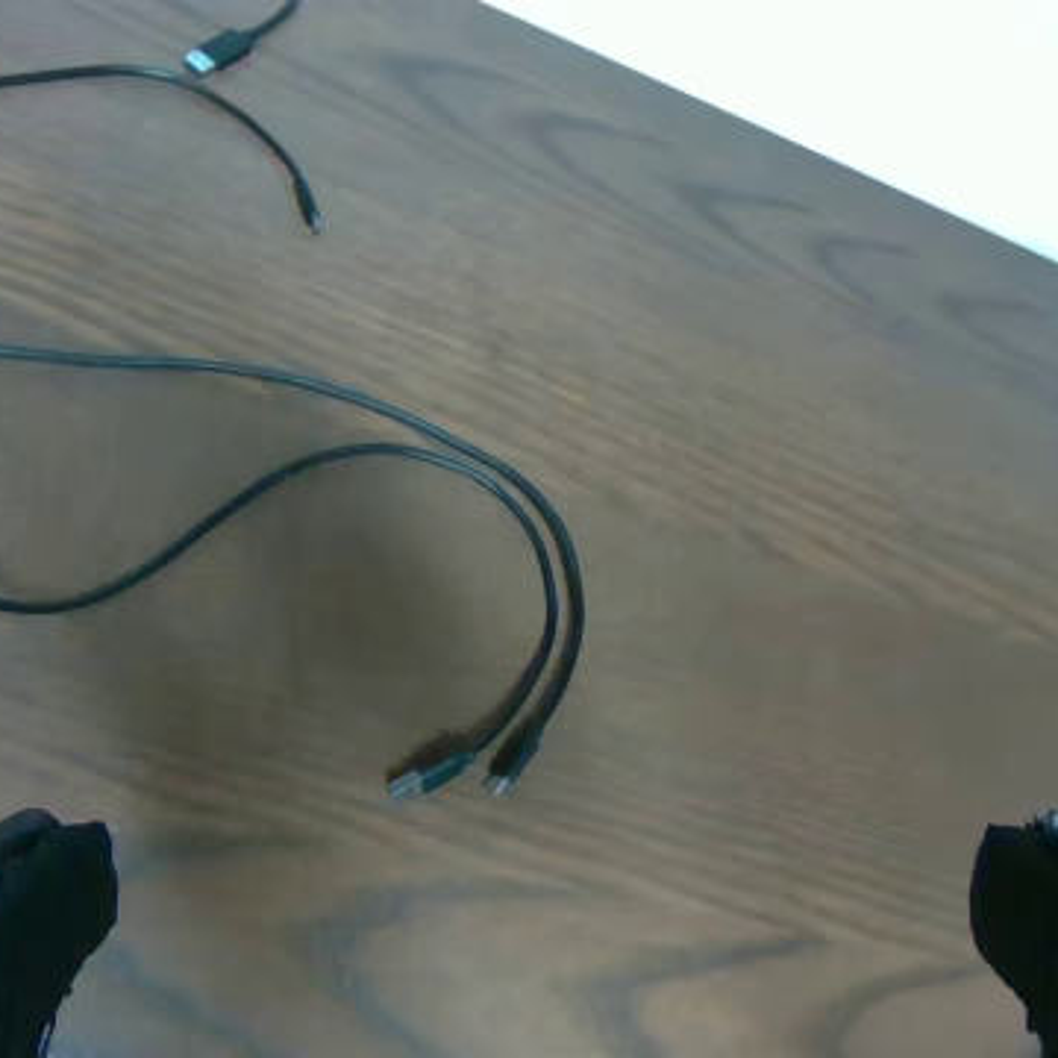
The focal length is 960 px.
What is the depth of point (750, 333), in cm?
56.5
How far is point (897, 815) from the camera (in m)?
0.449
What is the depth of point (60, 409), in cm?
38.7
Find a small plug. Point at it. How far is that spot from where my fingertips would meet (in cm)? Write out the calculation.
Where the fingertips would meet: pixel (541, 867), depth ≈ 9.5 cm
Small plug: pixel (442, 759), depth ≈ 37.7 cm
Ahead = object depth - fingertip depth = 37.7 - 9.5 = 28.2 cm
Right of the fingertips ≈ -4.2 cm
Down from the fingertips ≈ 5.7 cm
Distance = sqrt(ahead^2 + right^2 + down^2) = sqrt(28.2^2 + (-4.2)^2 + 5.7^2) = 29.1 cm
